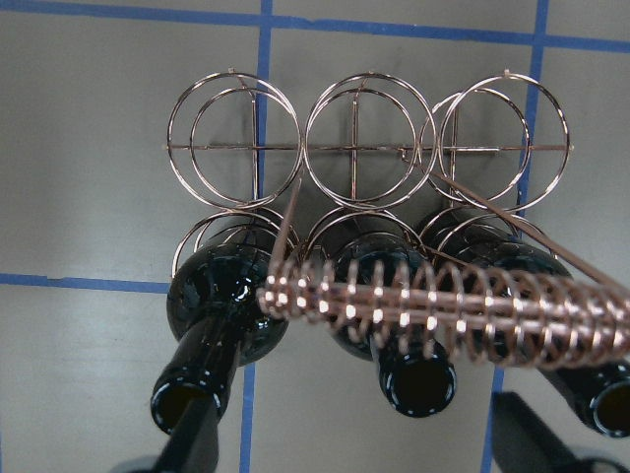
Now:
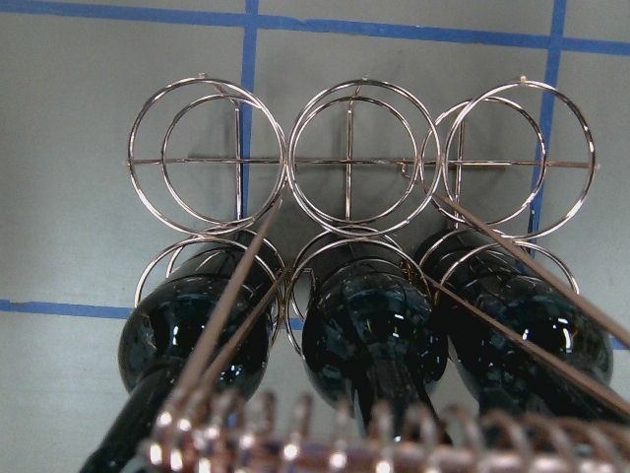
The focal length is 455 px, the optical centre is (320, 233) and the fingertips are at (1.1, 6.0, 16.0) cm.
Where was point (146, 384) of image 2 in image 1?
[195, 330]
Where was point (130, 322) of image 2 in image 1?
[176, 281]
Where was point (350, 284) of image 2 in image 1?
[359, 248]
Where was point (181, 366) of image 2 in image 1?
[224, 308]
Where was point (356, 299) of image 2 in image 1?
[365, 259]
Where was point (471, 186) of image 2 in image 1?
[464, 170]
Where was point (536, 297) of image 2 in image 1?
[519, 256]
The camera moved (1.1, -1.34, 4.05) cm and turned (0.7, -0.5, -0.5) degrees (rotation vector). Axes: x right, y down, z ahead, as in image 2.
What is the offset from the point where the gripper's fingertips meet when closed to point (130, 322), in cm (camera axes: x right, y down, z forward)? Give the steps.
Match in image 1: (176, 281)
Lens distortion: small
Corrected for the turn = (176, 281) rotated by (-0.7, 0.5, 0.5) degrees = (180, 285)
Disparity in x = 180 - 130 = 50 px
Pixels from centre = 180 - 320 = -140 px
Depth = (focal length · move right - pixels from centre · move ahead) / disparity = (455 · 1.1 - (-140) · 4.05) / 50 = (500.5 - (-567)) / 50 = 1067.5 / 50 = 21.4 cm
Right of the camera = (x - centre x) · depth / focal length = (130 - 320) · 21.4 / 455 = -8.9 cm
Down from the camera = (y - centre y) · depth / focal length = (322 - 233) · 21.4 / 455 = 4.2 cm
From the fingertips = (right, down, depth) - fingertips = (-8.9, 4.2, 21.4) - (1.1, 6.0, 16.0) = (-10.0, -1.8, 5.4) cm
Is that point where the fingertips would close? no
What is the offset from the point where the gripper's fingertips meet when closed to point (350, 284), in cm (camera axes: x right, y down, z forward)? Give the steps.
Match in image 1: (359, 248)
Lens distortion: small
Corrected for the turn = (359, 248) rotated by (-0.7, 0.5, 0.5) degrees = (363, 254)
Disparity in y = 254 - 284 = -30 px
Pixels from centre = 254 - 233 = 21 px
Depth = (focal length · move down - pixels from centre · move ahead) / disparity = (455 · (-1.34) - 21 · 4.05) / (-30) = (-609.7 - 85.05) / (-30) = -694.75 / (-30) = 23.2 cm
Right of the camera = (x - centre x) · depth / focal length = (350 - 320) · 23.2 / 455 = 1.5 cm
Down from the camera = (y - centre y) · depth / focal length = (284 - 233) · 23.2 / 455 = 2.6 cm
From the fingertips = (right, down, depth) - fingertips = (1.5, 2.6, 23.2) - (1.1, 6.0, 16.0) = (0.4, -3.4, 7.2) cm
Is that point where the fingertips would close? no
